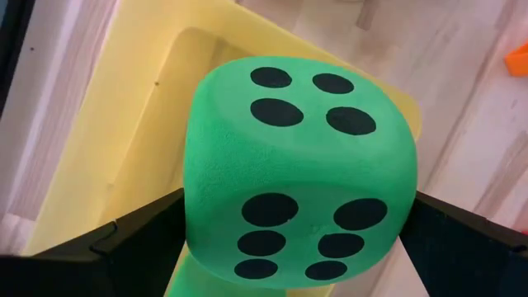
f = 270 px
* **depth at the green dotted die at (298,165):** 8 centimeters
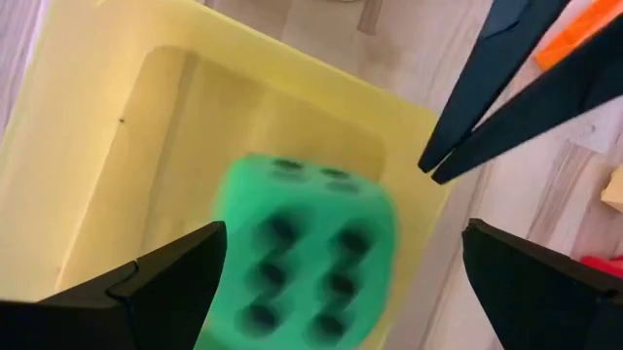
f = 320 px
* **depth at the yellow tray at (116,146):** 19 centimeters
